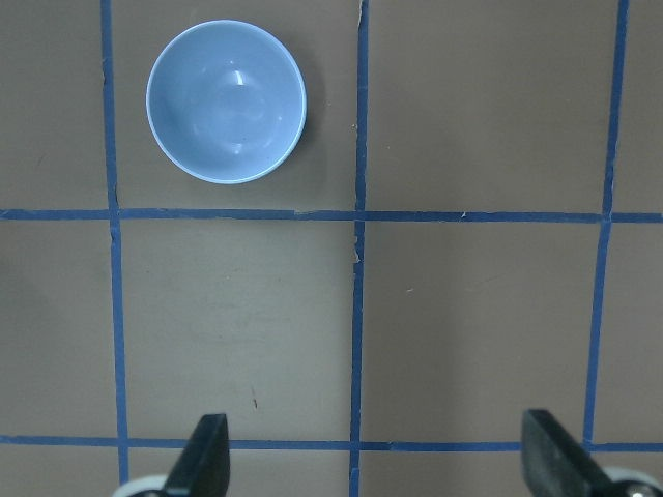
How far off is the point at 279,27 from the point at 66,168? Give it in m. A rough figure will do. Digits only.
0.25
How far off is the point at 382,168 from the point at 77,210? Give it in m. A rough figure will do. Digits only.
0.30
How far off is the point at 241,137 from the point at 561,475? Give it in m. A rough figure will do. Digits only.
0.40
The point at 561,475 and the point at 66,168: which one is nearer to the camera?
point at 561,475
